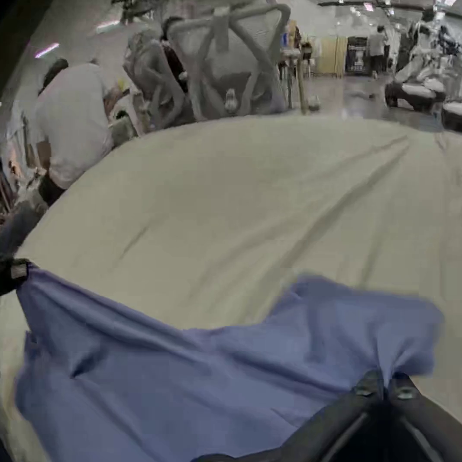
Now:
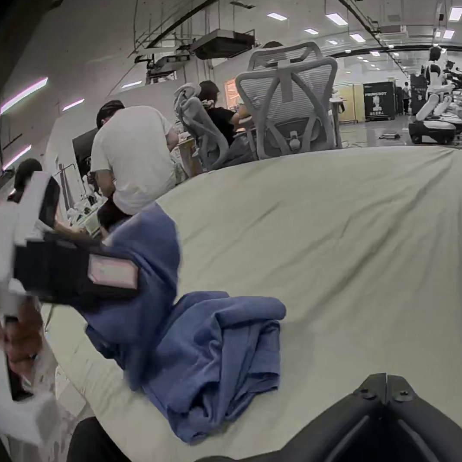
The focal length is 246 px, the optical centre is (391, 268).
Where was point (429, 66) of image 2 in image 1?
[419, 26]
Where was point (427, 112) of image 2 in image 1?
[408, 75]
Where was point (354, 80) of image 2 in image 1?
[341, 32]
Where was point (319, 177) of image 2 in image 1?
[217, 169]
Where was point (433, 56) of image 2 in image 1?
[425, 17]
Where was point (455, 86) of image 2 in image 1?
[443, 52]
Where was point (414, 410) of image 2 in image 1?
on the gripper
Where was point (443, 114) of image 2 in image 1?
[426, 80]
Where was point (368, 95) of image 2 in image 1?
[351, 49]
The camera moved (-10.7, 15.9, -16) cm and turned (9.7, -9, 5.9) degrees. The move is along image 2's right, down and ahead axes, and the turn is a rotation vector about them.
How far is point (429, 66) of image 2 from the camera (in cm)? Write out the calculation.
Match in image 1: (419, 26)
Lens distortion: too large to triangulate
Estimated depth ≈ 267.3 cm
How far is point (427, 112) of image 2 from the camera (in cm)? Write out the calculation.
Match in image 1: (408, 75)
Lens distortion: too large to triangulate
Estimated depth ≈ 319.0 cm
